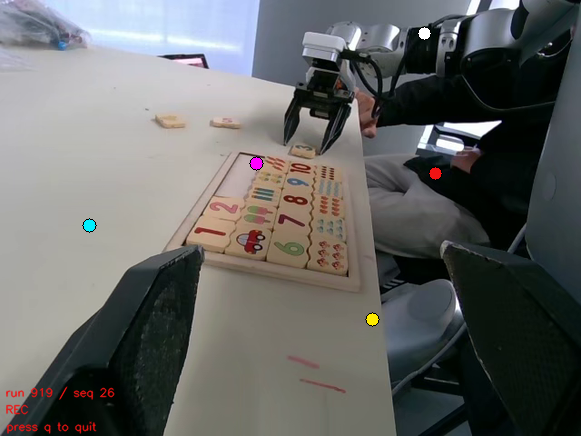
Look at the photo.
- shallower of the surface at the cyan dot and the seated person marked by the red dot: the surface at the cyan dot
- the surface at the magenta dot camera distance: 38.0 cm
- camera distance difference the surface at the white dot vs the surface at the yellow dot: 22.1 cm
